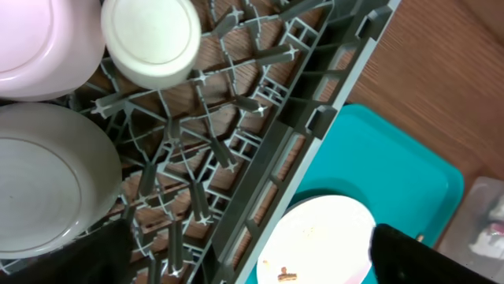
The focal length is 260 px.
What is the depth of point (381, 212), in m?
0.398
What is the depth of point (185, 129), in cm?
26.9
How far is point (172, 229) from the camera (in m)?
0.281
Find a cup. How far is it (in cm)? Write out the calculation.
Location: (151, 39)
Opposite edges: (106, 44), (199, 44)
Apparent span = 199 - 106 = 93 px
Real span ≈ 5.4 cm
Depth = focal length × real span / apparent span = 260 × 5.4 / 93 = 15.1 cm
